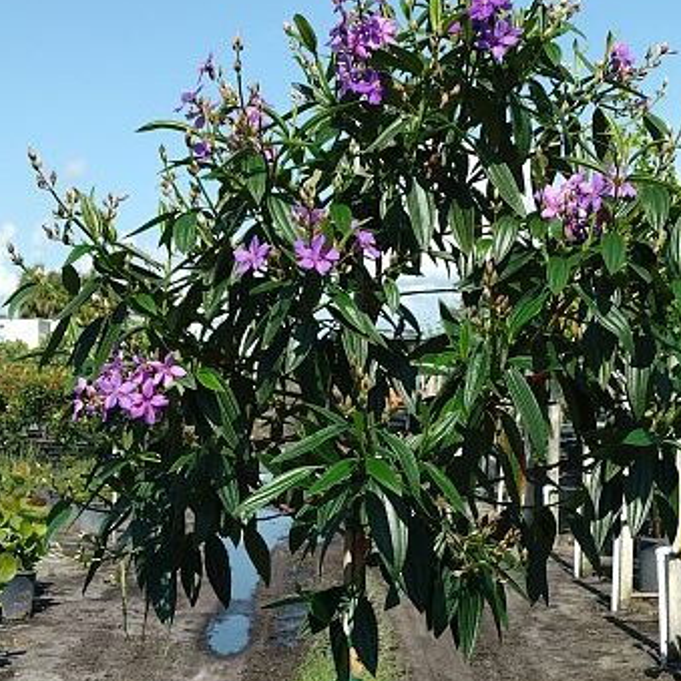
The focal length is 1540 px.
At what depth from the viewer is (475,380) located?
117 inches

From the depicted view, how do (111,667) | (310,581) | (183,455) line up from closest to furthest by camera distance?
(183,455) < (111,667) < (310,581)

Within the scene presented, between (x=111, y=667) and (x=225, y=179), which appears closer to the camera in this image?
(x=225, y=179)

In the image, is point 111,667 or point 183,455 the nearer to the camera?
point 183,455

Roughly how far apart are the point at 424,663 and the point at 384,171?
7.26m

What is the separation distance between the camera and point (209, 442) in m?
3.23

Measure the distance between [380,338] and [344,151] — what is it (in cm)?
44

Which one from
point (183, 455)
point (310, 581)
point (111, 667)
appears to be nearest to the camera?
point (183, 455)

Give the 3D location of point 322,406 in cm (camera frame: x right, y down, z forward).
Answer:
(-4, 14, 326)

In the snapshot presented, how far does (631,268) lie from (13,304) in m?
1.25

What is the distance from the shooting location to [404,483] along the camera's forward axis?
2.86 metres

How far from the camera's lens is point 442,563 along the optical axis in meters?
3.13

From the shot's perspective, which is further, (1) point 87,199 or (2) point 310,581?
(2) point 310,581

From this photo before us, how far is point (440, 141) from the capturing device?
11.2ft

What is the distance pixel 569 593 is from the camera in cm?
1330

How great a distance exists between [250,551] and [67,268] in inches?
30.0

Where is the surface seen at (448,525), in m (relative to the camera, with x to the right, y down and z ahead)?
(0.22, 0.38, 3.13)

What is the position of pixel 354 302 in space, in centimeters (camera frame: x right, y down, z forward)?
(3, -8, 313)

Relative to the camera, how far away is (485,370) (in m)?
3.00

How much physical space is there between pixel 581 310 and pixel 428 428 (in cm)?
44

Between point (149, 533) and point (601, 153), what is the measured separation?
1.32m

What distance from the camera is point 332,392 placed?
3.58 metres

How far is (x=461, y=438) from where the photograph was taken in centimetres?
327
